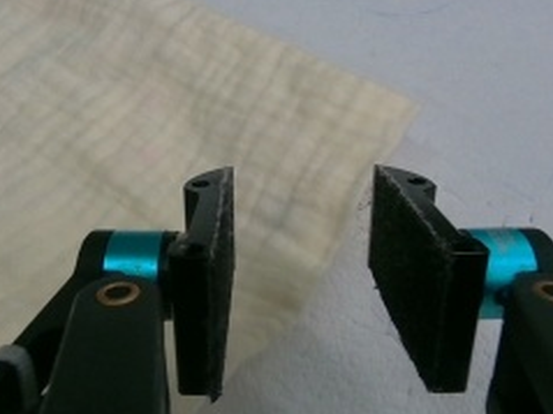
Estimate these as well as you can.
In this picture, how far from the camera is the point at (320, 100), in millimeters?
Around 188 mm.
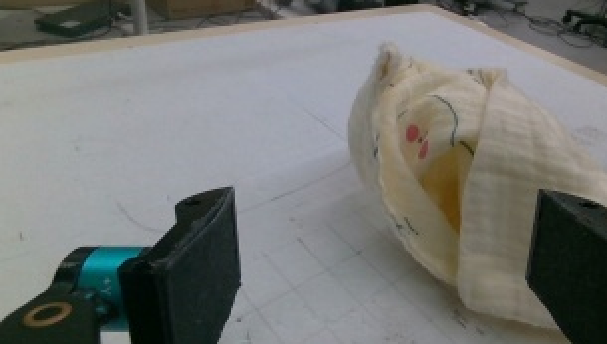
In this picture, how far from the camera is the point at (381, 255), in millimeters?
Around 213 mm.
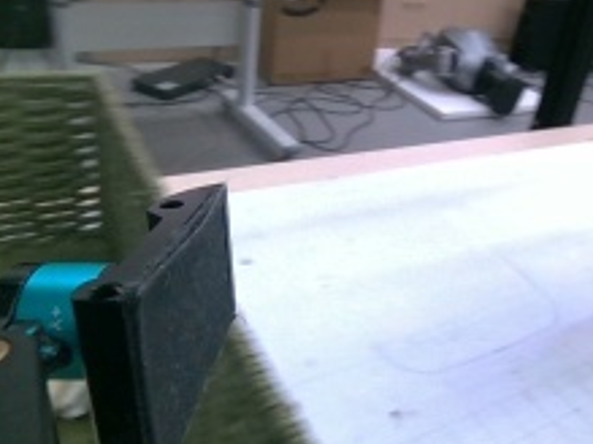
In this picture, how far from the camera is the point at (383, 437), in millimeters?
Around 304 mm.
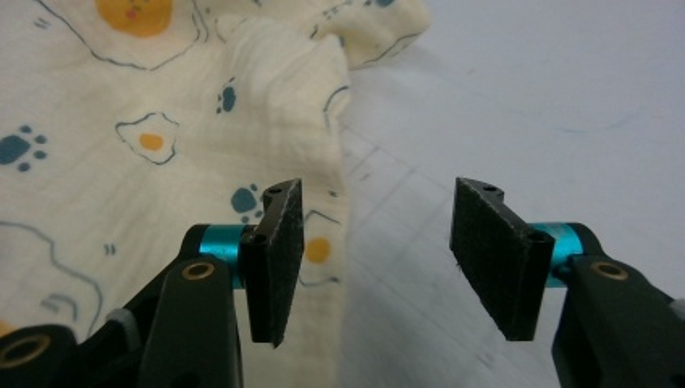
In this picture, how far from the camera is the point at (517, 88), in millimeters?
Around 175 mm.
